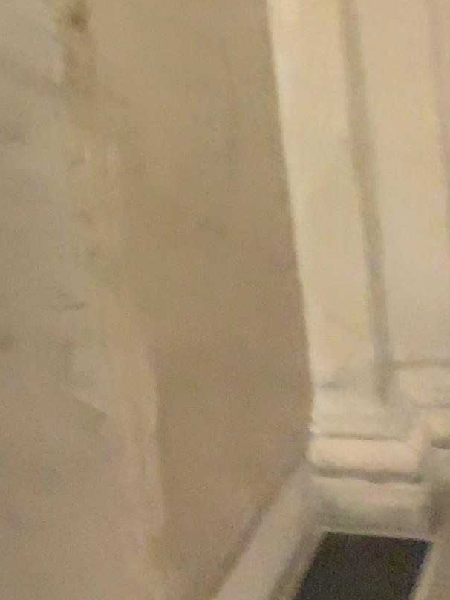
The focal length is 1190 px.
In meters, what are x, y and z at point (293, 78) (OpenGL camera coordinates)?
(0.16, 0.53, -2.80)

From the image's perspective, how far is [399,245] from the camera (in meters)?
3.05

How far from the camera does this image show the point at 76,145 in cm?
194

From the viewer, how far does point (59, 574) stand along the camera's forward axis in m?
2.16

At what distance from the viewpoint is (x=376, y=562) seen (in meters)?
2.81

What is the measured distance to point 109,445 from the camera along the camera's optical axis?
208cm

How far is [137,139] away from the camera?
214cm

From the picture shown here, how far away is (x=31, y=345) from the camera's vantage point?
2030 millimetres

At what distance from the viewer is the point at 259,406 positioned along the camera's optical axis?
9.11 ft

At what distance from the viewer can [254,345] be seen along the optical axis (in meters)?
2.75
